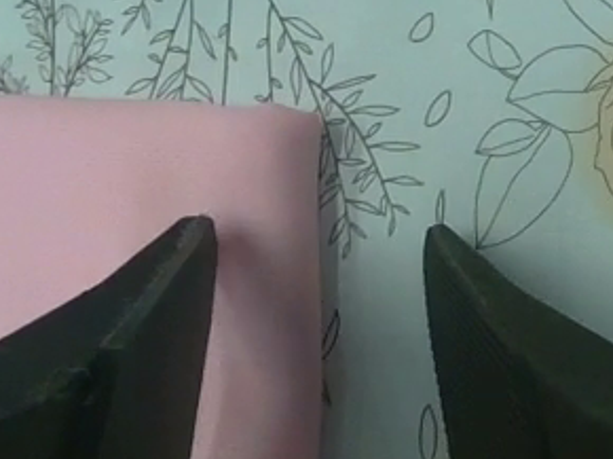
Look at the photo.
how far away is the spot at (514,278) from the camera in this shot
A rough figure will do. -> about 15 cm
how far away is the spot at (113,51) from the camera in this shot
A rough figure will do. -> about 18 cm
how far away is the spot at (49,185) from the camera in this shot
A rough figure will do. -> about 18 cm
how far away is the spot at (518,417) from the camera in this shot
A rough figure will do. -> about 8 cm
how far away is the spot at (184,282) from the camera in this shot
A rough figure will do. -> about 13 cm
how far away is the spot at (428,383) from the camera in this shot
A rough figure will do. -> about 16 cm
